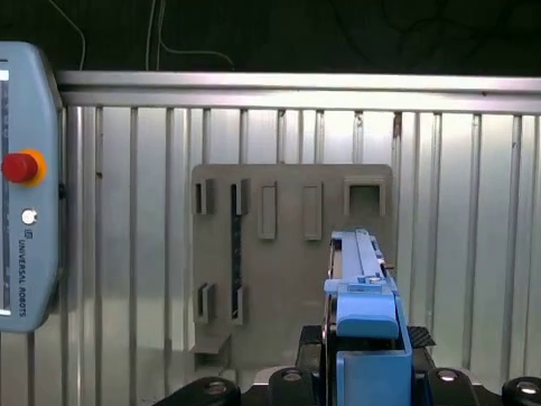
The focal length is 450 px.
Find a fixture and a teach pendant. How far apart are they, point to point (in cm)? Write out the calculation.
Fixture: at (291, 238), depth ≈ 45.5 cm
Teach pendant: at (16, 186), depth ≈ 44.1 cm
Offset in the image plane ≈ 28.1 cm
Depth offset = 45.5 − 44.1 = 1.4 cm
Straight-line distance = √(offset in the image plane² + depth offset²) = √(28.1² + 1.4²) = 28.1 cm
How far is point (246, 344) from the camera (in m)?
0.467
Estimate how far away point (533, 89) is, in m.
0.437
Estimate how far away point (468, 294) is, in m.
0.454
